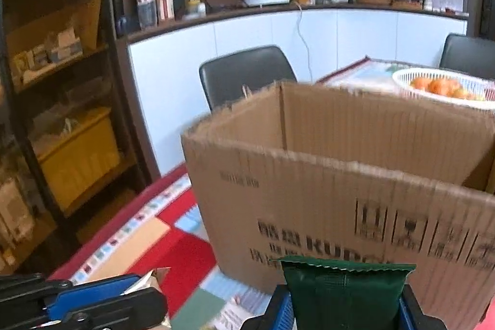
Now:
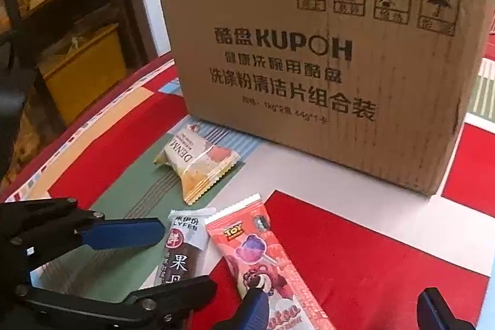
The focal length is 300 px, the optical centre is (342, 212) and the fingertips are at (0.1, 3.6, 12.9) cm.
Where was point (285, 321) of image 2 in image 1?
out of view
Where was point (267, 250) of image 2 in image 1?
out of view
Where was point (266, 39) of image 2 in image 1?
[318, 247]
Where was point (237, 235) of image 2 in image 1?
out of view
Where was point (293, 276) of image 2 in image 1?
out of view
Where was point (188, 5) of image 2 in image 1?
[224, 190]
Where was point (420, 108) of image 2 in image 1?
[456, 309]
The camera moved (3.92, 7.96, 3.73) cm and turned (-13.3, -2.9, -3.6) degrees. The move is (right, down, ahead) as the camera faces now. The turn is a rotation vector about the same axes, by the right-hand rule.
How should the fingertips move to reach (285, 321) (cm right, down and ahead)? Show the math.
Match in image 1: out of view, so can't triangulate
Estimated depth ≈ 13.7 cm
Right of the camera ≈ -2.8 cm
Down from the camera ≈ 5.3 cm
From the fingertips = (right, down, depth) − fingertips = (-2.8, 5.3, 13.7) − (0.1, 3.6, 12.9) = (-2.9, 1.7, 0.8) cm
Between the fingers? maybe
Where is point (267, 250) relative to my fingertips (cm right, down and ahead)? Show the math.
Match in image 1: out of view, so can't triangulate
Estimated depth ≈ 16.0 cm
Right of the camera = (x − centre x) × depth ÷ focal length = (267 − 342) × 16.0 ÷ 300 = -4.0 cm
Down from the camera = (y − centre y) × depth ÷ focal length = (250 − 212) × 16.0 ÷ 300 = 2.0 cm
From the fingertips = (right, down, depth) − fingertips = (-4.0, 2.0, 16.0) − (0.1, 3.6, 12.9) = (-4.1, -1.6, 3.1) cm
Between the fingers? no
